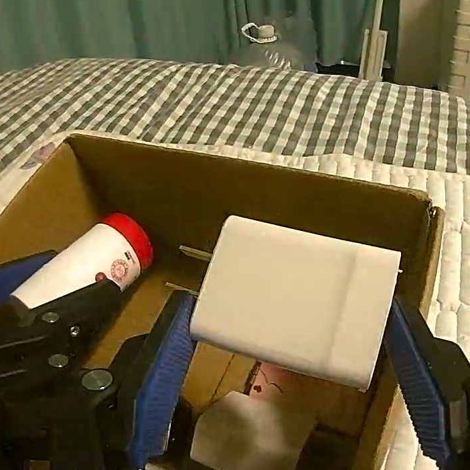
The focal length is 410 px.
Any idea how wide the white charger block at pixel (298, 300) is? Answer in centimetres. 4.9
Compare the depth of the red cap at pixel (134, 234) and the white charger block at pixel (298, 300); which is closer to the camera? white charger block
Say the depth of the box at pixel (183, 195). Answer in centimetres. 22.7
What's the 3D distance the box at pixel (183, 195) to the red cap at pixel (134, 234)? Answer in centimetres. 3.9
